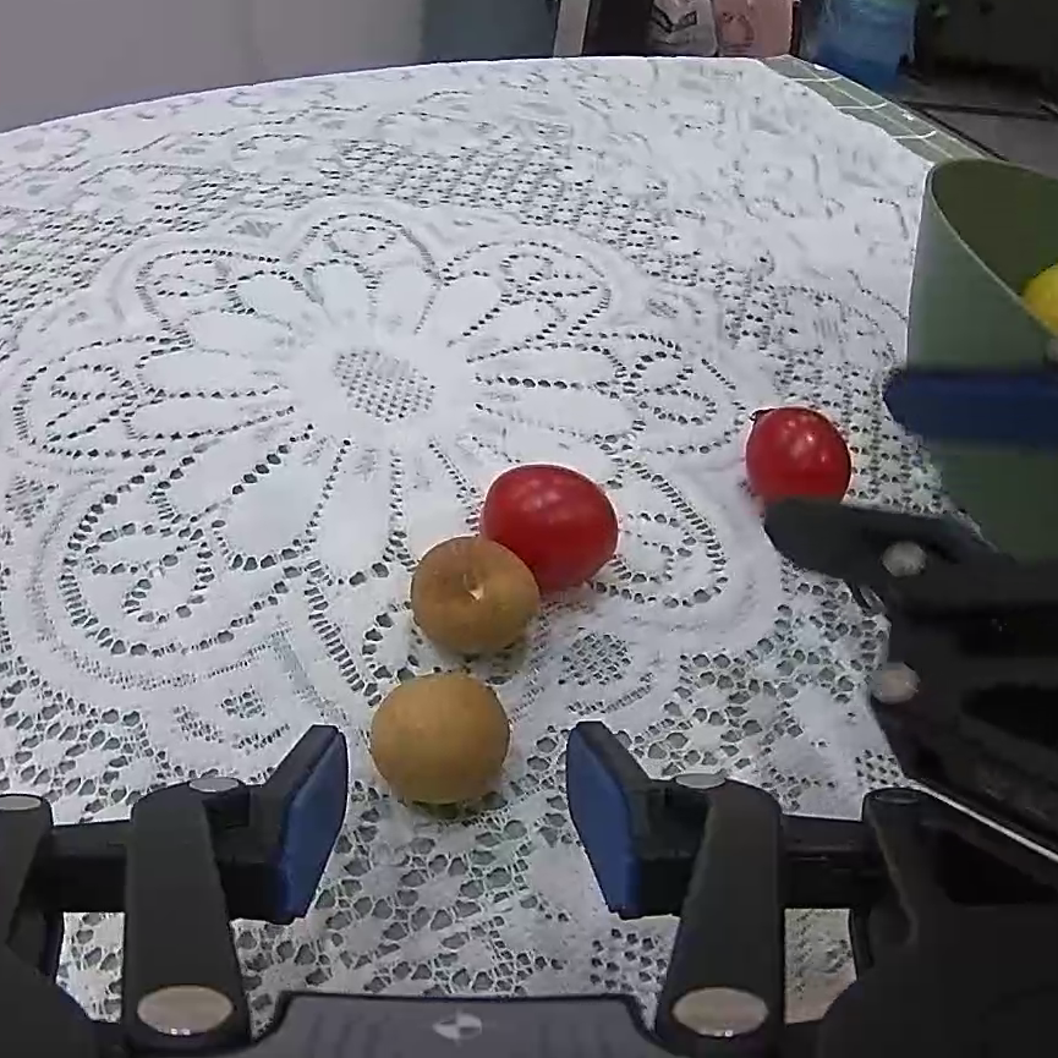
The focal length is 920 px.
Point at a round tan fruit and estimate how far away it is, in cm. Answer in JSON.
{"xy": [475, 597], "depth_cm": 19.4}
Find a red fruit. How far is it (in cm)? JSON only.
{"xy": [549, 514], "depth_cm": 20.9}
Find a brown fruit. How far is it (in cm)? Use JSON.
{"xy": [440, 735], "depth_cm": 16.9}
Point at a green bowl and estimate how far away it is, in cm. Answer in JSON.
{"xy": [998, 228], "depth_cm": 28.7}
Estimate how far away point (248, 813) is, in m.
0.106
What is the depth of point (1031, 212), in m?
0.289
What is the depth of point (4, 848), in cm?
8.2
